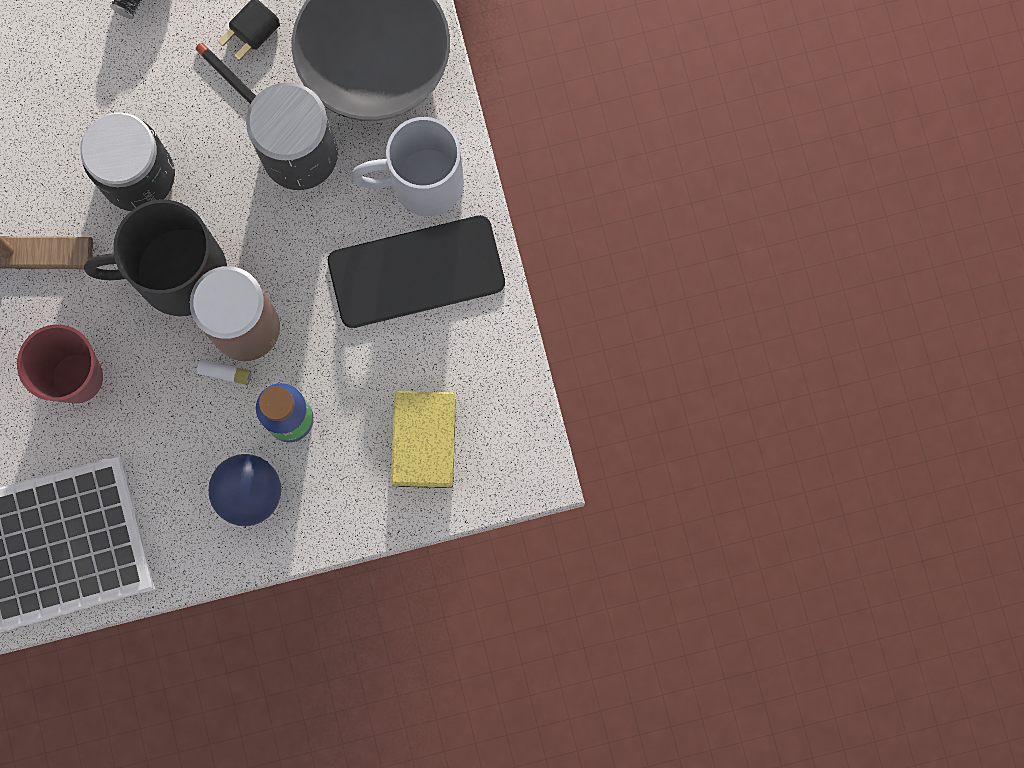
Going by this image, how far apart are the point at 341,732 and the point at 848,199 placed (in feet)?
3.526

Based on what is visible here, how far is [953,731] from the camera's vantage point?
2.621m

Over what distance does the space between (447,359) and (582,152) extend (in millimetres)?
1065

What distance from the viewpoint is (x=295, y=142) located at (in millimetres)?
1684

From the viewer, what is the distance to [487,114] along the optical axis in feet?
9.103

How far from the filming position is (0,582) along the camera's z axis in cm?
171.3

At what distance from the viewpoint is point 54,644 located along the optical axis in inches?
104.27

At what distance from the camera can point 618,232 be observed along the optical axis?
2.744m

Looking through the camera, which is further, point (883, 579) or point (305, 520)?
point (883, 579)

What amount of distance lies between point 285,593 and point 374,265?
100.0cm

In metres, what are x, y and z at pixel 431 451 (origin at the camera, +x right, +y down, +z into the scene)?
(-0.075, 0.063, 1.723)

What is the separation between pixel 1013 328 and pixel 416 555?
0.934 meters

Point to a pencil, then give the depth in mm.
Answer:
(225,72), 1801 mm

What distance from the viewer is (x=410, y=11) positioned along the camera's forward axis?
180.1cm

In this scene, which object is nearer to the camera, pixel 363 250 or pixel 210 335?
pixel 210 335

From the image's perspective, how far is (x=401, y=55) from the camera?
1808 millimetres

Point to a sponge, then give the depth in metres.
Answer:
(423, 439), 1.725 metres

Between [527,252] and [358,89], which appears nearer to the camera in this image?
[358,89]

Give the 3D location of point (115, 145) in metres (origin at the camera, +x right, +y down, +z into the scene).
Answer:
(-0.364, -0.219, 1.701)
